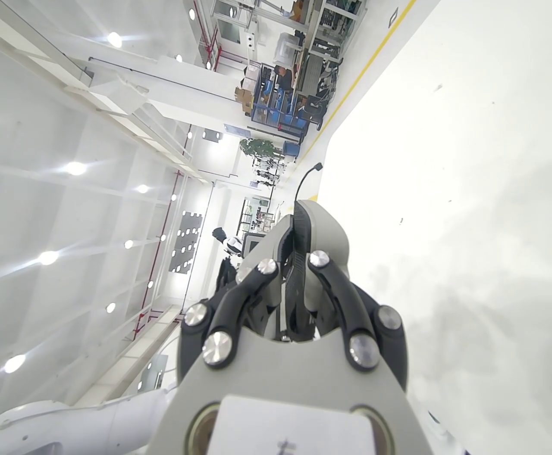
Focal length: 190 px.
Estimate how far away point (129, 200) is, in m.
5.62
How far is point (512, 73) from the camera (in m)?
0.20
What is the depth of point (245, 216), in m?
7.17
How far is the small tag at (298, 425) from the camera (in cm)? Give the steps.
Actual span: about 3.6 cm
Edge pixels: (215, 425), (371, 425)
Apparent span = 371 - 215 = 156 px
Distance from the camera = focal length * actual span / apparent span = 190 * 3.6 / 156 = 4.4 cm
